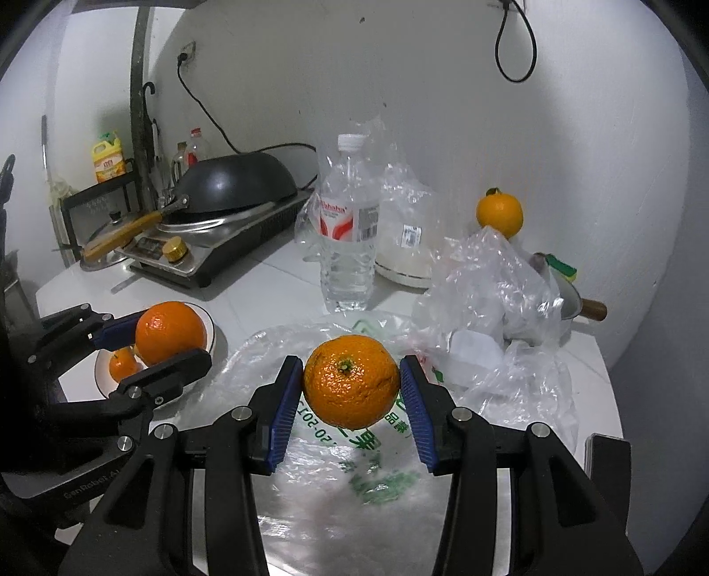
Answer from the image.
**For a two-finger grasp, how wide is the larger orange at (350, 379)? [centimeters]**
4.0 cm

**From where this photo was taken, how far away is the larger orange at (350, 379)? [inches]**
4.1 in

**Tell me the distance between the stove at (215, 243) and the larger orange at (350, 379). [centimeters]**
36.0 cm

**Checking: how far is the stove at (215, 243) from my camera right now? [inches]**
14.9 in

